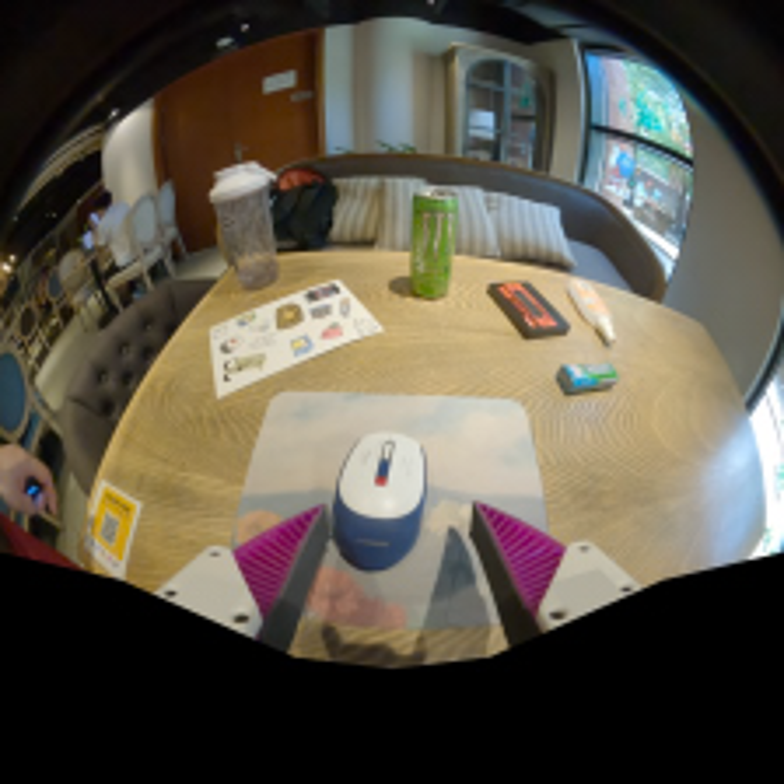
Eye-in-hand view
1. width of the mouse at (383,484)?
2.3 inches.
